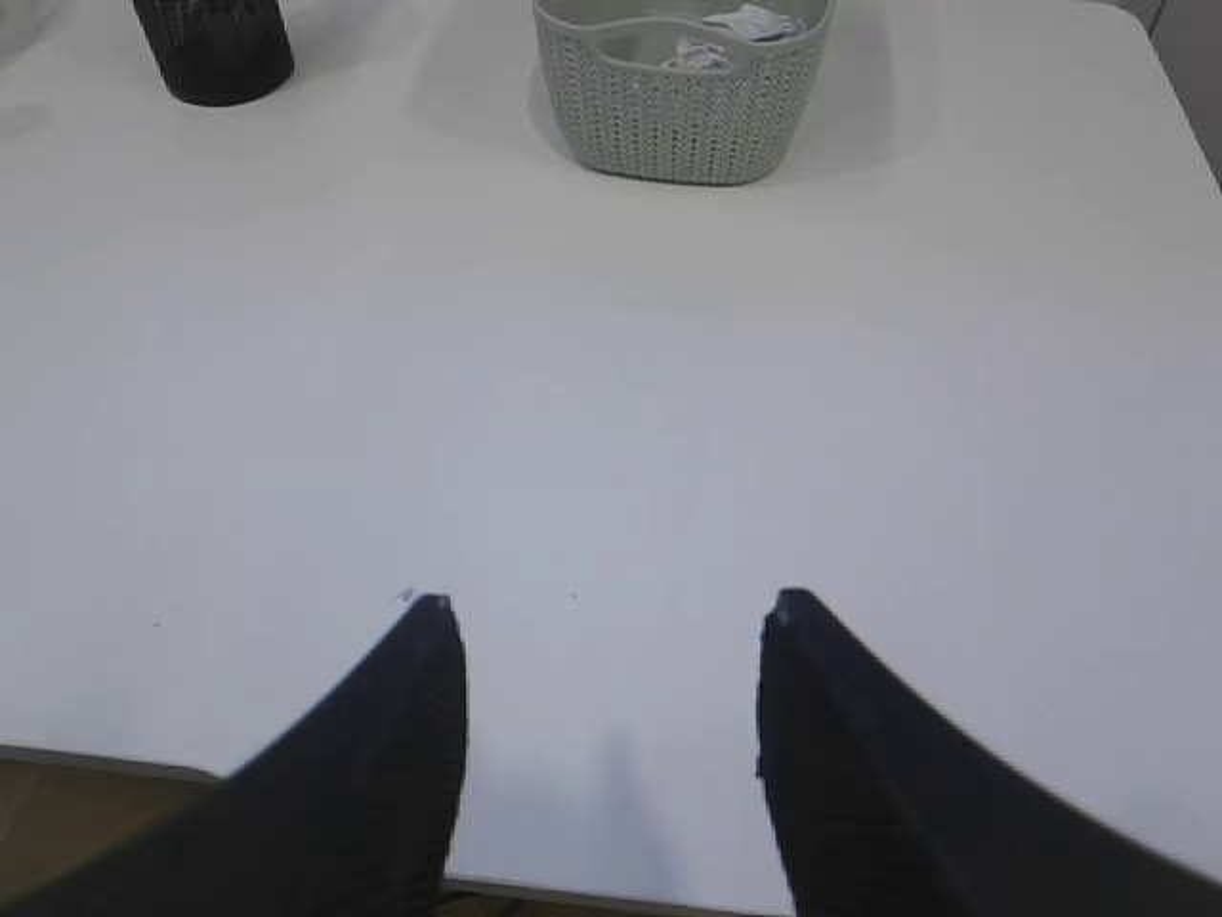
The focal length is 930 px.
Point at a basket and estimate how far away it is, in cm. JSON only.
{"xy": [682, 88], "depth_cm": 46.9}
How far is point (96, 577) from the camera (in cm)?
38.1
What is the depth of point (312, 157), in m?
0.548
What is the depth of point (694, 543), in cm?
38.9
